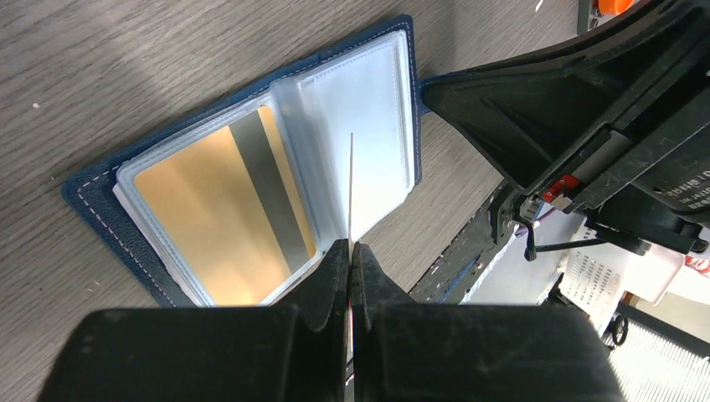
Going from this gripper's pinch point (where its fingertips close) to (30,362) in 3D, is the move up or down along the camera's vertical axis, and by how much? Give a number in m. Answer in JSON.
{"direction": "down", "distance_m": 0.036}

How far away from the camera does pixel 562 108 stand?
0.165m

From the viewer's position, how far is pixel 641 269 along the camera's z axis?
2.020ft

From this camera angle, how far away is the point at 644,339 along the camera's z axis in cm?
347.7

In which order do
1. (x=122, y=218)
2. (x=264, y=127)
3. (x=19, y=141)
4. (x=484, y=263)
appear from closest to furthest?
(x=19, y=141) → (x=122, y=218) → (x=264, y=127) → (x=484, y=263)

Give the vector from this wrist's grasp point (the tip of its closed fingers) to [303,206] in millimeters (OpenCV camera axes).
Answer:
(-21, -16, 24)

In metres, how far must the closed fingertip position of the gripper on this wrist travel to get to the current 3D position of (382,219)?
0.092

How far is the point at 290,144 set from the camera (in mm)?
153

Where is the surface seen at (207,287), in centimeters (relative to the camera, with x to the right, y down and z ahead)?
(-6.1, 3.5, 14.8)

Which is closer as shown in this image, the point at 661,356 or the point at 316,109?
the point at 316,109

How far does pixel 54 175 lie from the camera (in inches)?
4.16

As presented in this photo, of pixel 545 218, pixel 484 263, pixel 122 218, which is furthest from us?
pixel 545 218

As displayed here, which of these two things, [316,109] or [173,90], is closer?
[173,90]

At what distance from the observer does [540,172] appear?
18.4 centimetres

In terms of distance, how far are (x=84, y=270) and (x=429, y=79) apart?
18.8cm

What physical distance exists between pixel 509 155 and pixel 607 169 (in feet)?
0.157

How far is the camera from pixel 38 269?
112 mm

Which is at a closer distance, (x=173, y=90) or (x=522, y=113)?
(x=173, y=90)

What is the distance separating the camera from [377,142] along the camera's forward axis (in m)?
0.187

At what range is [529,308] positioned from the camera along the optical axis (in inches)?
1.33

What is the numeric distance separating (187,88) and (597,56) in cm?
15.6

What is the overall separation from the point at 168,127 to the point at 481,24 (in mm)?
203

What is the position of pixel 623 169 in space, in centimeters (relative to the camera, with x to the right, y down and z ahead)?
(11.5, -1.4, 15.3)

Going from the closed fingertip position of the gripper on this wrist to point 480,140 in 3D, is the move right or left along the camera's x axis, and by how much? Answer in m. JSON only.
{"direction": "right", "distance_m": 0.073}

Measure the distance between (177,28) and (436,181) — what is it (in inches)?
7.83

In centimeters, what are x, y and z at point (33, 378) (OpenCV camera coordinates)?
(-11.1, 6.1, 12.3)

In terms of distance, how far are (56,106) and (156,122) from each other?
0.086 ft
